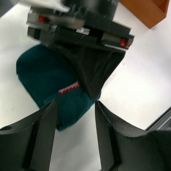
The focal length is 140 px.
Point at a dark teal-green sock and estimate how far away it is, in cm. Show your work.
Position in the image: (48, 76)
Edge pixels: (22, 54), (83, 114)
Size in the image = sqrt((83 - 22)^2 + (114 - 54)^2) = 86 px
Actual size: about 12.0 cm
Distance from the camera = focal length * actual size / size in the image = 140 * 12.0 / 86 = 19.5 cm
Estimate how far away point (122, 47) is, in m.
0.15
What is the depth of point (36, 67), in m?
0.20
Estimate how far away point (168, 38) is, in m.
0.41
